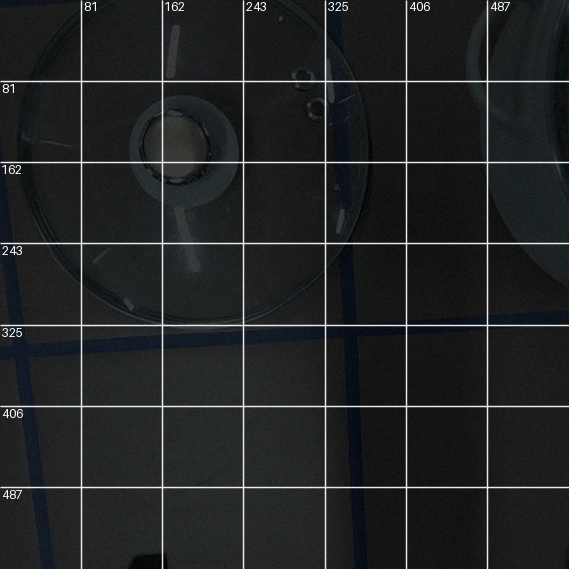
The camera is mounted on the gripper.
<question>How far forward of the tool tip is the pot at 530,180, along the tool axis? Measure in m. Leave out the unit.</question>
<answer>0.211</answer>
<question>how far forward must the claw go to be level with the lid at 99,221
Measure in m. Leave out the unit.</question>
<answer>0.305</answer>
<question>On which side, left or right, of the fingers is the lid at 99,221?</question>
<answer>left</answer>
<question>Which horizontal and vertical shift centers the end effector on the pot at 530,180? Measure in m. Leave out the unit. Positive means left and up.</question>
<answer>-0.109, +0.121</answer>
